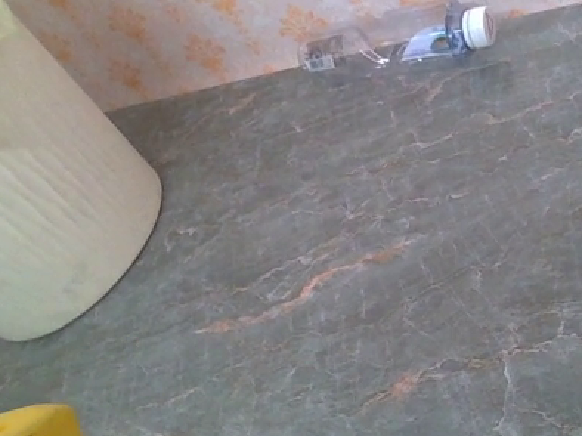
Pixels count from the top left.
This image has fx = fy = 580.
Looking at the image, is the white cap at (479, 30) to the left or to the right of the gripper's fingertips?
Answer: Right
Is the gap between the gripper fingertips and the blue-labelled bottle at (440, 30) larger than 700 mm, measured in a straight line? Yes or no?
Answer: No
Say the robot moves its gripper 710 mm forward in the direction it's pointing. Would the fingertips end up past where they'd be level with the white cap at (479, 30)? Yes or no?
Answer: Yes
